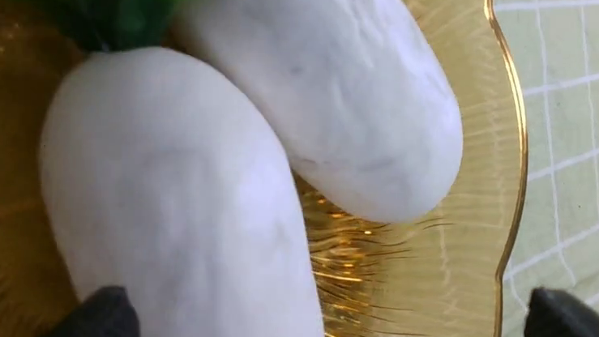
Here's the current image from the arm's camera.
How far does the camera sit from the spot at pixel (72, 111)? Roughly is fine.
144 millimetres

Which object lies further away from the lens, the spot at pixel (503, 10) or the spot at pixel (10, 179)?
the spot at pixel (503, 10)

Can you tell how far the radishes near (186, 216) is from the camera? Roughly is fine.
144 millimetres

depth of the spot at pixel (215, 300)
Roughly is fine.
149 millimetres

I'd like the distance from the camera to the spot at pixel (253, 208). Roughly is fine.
156 millimetres

